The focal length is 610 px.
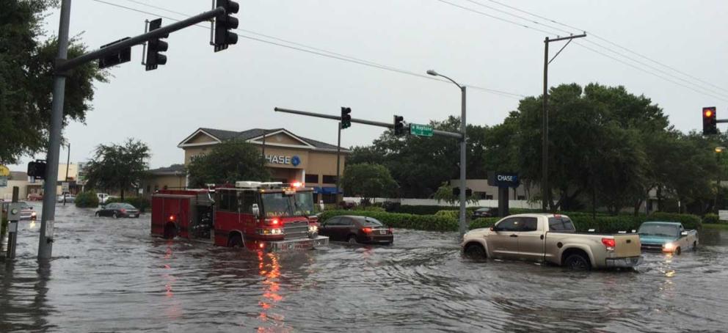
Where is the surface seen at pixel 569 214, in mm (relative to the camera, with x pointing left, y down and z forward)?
(-12165, 2851, 36219)

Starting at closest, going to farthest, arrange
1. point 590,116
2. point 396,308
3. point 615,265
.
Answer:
point 396,308, point 615,265, point 590,116

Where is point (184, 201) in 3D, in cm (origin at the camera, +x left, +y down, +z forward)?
(707, 137, 2408)

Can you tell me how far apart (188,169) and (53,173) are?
43144 millimetres

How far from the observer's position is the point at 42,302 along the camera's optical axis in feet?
34.1

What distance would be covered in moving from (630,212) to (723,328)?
2284 inches

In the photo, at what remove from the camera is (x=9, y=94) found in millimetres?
15477

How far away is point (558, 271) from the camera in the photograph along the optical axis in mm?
15883

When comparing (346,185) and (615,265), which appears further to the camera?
(346,185)

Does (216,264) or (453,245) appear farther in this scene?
(453,245)

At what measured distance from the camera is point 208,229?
77.5ft

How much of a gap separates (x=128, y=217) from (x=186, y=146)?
2430cm

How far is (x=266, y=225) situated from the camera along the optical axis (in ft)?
64.0

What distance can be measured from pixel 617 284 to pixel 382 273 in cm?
553

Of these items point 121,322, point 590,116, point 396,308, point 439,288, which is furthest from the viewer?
point 590,116

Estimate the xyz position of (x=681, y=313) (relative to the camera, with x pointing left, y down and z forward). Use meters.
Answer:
(-5.41, 2.51, 10.41)

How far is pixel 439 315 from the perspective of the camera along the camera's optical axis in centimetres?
984

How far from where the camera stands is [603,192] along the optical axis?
39000 mm

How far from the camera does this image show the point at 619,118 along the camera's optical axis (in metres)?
59.6

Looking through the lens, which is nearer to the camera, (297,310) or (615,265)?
(297,310)

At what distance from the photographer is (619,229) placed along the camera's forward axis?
124 ft

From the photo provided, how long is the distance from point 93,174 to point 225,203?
196ft

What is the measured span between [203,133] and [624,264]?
2398 inches
